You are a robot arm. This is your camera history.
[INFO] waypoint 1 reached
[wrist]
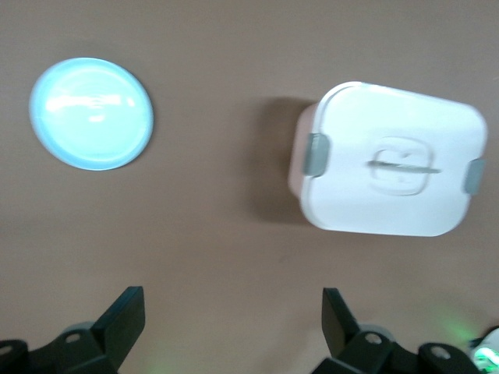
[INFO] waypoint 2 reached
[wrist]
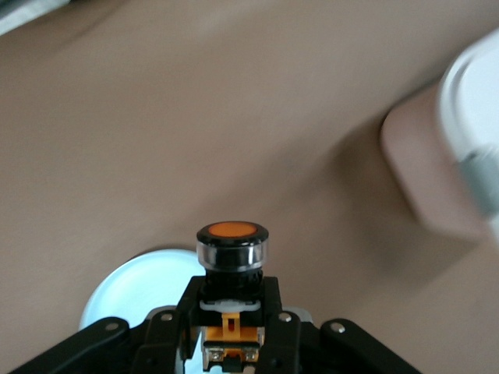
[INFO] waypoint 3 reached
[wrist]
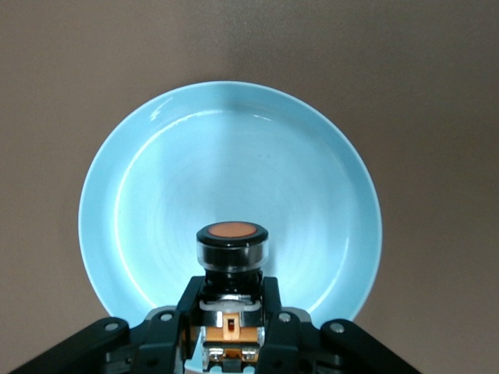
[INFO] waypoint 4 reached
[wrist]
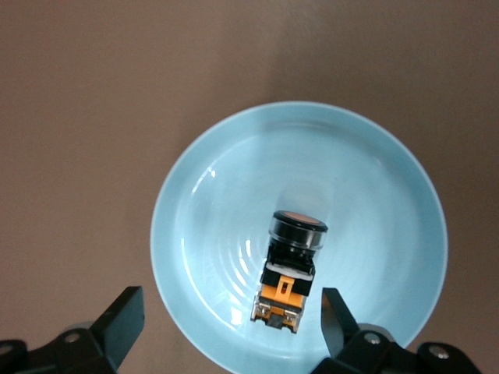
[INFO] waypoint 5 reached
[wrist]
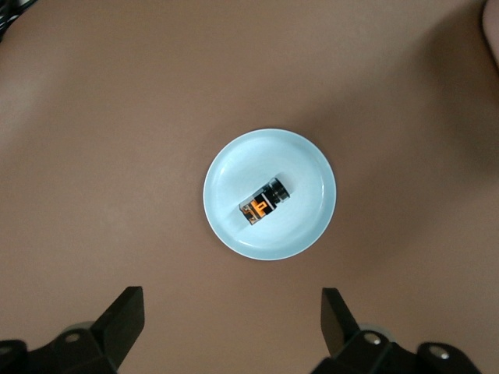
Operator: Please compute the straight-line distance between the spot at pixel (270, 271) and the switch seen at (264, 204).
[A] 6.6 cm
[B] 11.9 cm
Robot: [B]
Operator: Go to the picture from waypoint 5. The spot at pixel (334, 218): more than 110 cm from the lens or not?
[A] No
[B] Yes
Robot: [A]
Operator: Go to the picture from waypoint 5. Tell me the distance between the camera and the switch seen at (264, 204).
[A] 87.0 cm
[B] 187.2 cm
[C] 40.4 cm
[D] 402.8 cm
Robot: [C]
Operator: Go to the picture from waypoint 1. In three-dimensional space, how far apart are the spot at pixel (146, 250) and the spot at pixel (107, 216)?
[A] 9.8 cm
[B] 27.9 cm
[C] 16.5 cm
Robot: [A]
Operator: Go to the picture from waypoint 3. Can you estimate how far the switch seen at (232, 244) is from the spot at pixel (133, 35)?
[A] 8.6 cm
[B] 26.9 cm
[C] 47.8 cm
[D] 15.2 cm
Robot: [D]
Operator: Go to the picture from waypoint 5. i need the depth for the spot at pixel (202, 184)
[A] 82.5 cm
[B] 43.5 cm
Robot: [B]
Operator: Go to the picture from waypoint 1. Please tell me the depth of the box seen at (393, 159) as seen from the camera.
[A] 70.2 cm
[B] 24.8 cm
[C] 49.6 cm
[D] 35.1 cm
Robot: [C]
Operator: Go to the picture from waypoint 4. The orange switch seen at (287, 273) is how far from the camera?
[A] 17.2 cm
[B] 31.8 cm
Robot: [A]
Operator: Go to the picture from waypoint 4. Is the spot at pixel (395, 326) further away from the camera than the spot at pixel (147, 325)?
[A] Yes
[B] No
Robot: [B]
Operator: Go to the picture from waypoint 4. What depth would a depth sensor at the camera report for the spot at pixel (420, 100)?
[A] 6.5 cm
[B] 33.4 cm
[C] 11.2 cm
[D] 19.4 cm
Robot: [D]
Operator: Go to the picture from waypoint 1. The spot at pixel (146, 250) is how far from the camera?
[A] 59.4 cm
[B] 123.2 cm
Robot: [A]
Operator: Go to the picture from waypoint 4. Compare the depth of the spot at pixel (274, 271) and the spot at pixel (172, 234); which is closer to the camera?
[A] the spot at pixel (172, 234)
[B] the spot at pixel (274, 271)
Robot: [B]
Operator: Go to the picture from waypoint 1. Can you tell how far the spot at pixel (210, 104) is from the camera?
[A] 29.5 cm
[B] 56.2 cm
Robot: [B]
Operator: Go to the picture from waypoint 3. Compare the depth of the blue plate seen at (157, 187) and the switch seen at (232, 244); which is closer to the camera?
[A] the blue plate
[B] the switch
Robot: [B]
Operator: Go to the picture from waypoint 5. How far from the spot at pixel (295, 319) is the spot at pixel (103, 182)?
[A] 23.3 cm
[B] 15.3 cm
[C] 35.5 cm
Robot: [C]
